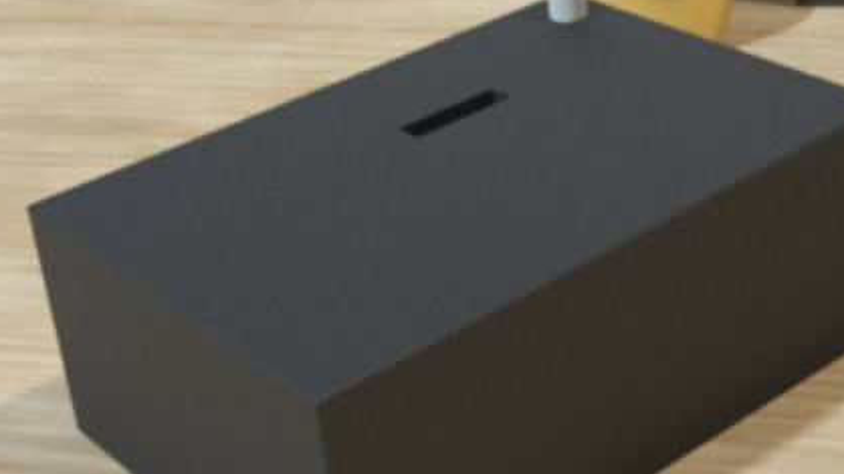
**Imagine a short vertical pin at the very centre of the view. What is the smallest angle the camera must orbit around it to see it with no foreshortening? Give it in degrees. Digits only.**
29

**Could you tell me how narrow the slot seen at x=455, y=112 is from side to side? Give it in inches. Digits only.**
0.2

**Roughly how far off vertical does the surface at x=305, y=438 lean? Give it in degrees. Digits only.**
0

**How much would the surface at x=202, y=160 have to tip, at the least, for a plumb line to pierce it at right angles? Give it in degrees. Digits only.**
0

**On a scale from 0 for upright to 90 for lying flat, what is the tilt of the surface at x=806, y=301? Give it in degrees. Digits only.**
0

